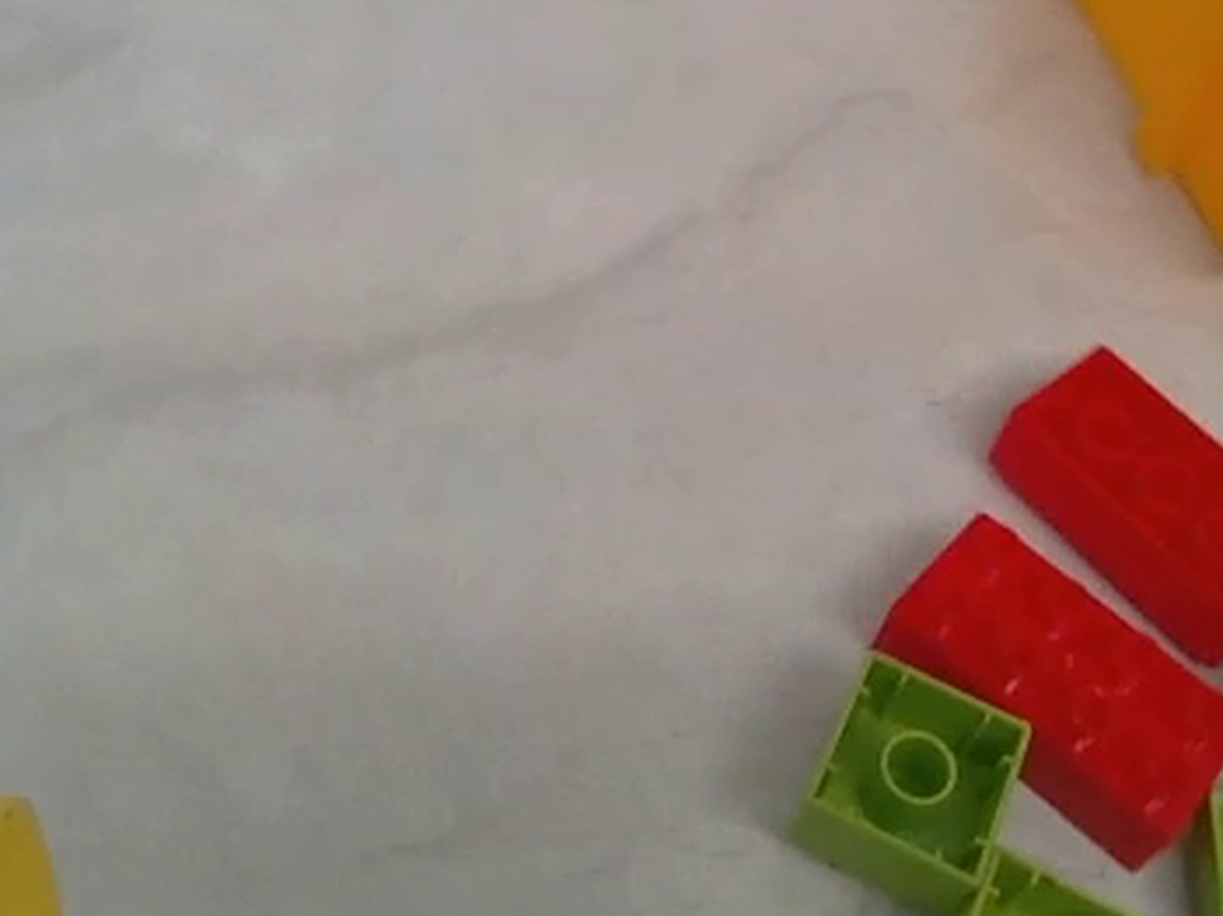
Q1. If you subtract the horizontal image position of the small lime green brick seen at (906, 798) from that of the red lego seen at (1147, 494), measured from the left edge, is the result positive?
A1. Yes

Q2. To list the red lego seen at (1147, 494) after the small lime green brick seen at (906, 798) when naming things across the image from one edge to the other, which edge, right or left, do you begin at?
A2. Left

